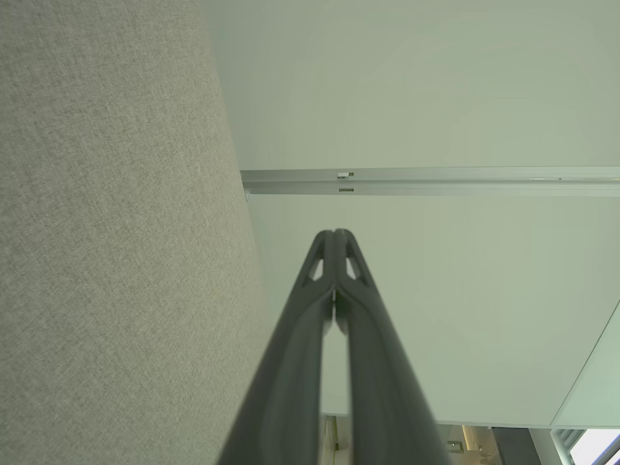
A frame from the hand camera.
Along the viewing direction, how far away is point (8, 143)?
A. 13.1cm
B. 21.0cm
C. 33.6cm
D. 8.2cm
A.
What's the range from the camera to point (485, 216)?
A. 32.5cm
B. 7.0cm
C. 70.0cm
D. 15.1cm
C.
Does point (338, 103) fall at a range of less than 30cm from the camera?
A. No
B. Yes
A.
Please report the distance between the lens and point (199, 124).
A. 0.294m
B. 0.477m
A.
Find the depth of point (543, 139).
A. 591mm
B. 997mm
A.
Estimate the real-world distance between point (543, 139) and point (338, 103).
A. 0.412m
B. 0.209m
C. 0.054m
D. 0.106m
A.
